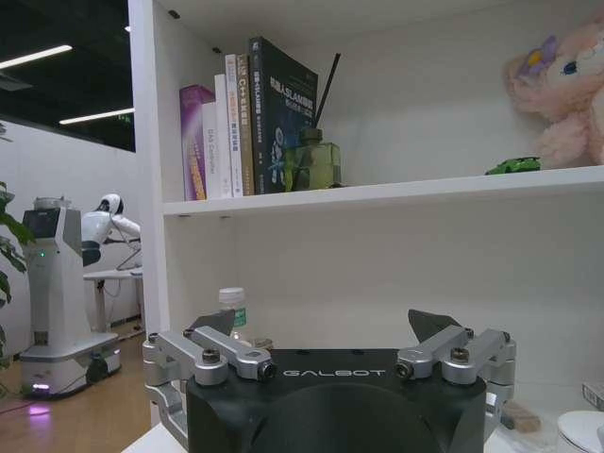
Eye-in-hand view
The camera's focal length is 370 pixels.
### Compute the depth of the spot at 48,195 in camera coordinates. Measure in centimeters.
371.5 centimeters.

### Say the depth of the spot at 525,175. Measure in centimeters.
43.6 centimeters.

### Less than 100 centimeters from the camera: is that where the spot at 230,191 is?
Yes.

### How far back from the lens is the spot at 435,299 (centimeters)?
69.6 centimeters.

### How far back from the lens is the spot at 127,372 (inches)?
111.2 inches.

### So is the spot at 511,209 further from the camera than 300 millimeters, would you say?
Yes.

